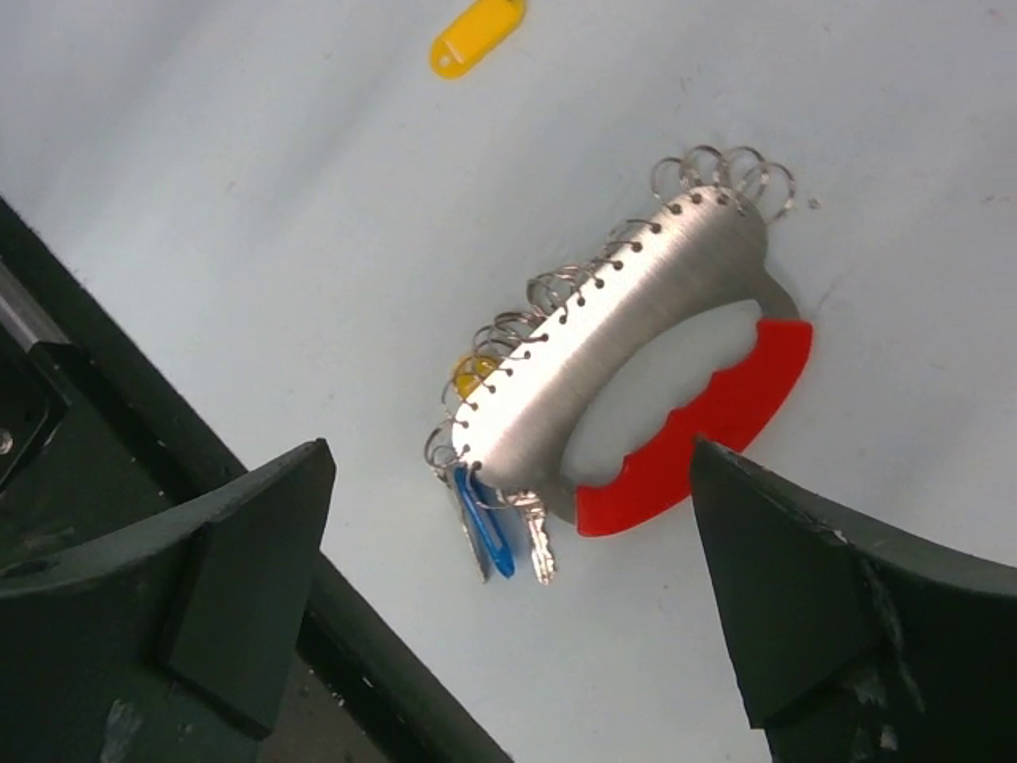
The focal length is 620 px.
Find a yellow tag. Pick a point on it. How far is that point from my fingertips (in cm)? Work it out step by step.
Where the fingertips would meet: pixel (510, 456), depth ≈ 14.9 cm
Yellow tag: pixel (471, 372), depth ≈ 26.3 cm
Ahead = object depth - fingertip depth = 26.3 - 14.9 = 11.4 cm
Right of the fingertips ≈ -1.7 cm
Down from the fingertips ≈ -2.2 cm
Distance = √(ahead² + right² + down²) = √(11.4² + (-1.7)² + (-2.2)²) = 11.7 cm
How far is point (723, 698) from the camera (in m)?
0.238
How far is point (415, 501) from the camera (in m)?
0.275
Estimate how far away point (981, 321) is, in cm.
21.7
